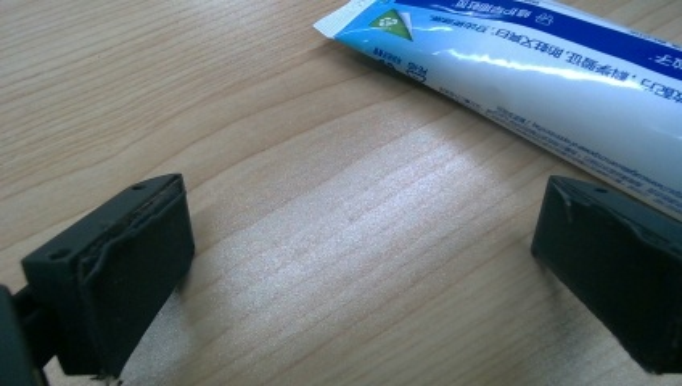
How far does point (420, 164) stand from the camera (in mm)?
108

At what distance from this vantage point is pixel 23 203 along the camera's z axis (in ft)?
0.329

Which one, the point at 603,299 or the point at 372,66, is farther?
the point at 372,66

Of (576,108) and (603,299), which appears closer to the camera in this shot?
(603,299)

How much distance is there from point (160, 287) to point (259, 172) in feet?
0.143

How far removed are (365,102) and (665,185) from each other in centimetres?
8.4

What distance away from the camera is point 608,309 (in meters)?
0.065

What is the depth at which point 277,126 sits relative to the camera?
0.367ft

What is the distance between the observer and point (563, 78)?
0.300ft

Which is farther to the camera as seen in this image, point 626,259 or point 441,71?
point 441,71

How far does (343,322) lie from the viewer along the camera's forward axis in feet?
0.296

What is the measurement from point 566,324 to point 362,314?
0.177 ft

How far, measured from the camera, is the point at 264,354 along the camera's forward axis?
0.087m

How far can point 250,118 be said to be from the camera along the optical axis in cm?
11.3

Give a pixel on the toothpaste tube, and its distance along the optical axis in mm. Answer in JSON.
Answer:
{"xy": [521, 73], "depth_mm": 95}

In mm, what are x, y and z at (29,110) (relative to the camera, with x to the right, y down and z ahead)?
(-101, -27, 112)

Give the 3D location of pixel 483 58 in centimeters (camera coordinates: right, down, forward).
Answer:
(4.0, -3.8, 9.9)

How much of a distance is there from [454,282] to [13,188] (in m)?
0.130
